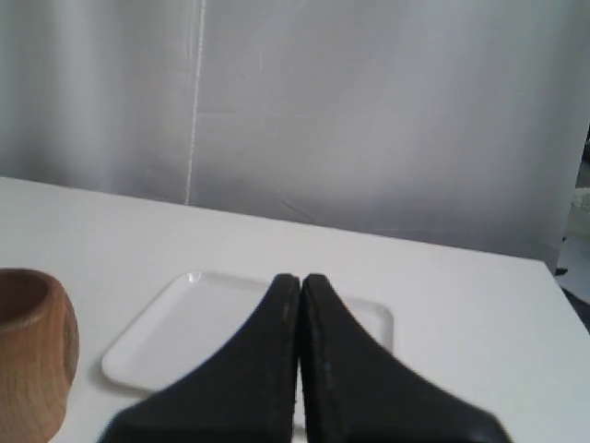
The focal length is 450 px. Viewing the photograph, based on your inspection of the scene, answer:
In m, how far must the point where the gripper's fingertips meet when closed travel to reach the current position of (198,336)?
0.369

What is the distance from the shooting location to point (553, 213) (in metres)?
0.752

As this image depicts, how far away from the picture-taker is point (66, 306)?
1.131ft

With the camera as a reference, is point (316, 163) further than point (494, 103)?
Yes

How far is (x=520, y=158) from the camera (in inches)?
29.13

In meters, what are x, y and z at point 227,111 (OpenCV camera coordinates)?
(-0.118, -0.161, 0.798)

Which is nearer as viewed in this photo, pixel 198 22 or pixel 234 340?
pixel 234 340

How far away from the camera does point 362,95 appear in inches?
29.64

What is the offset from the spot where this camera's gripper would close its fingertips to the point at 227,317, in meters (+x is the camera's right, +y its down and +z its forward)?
(-0.075, 0.091, 0.376)

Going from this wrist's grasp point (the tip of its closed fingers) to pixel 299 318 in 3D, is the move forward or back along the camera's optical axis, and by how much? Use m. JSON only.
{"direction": "back", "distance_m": 0.024}

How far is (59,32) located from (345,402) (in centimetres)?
89.6

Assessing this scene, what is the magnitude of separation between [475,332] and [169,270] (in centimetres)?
37.3

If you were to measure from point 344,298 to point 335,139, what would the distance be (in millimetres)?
327

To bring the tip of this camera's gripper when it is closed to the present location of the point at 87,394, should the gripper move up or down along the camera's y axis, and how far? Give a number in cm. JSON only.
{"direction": "down", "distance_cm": 12.6}

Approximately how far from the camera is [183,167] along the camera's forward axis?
84.7 cm

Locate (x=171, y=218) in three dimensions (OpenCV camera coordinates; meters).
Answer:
(-0.198, 0.025, 0.733)

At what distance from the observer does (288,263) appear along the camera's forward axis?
2.051 ft

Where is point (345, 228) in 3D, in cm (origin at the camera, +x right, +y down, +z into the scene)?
(9.4, 4.7, 83.3)

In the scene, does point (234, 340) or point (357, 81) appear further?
point (357, 81)

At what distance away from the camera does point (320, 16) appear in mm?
722

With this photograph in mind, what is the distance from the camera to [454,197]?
78.0 cm

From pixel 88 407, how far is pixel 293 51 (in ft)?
1.911

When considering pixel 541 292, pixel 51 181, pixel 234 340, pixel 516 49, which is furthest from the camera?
pixel 51 181

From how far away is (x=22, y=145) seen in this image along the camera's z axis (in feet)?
2.879

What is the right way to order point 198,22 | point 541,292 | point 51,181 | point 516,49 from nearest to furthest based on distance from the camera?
point 541,292 → point 516,49 → point 198,22 → point 51,181

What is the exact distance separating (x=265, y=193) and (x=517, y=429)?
21.73 inches

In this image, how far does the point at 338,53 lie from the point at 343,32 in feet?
0.106
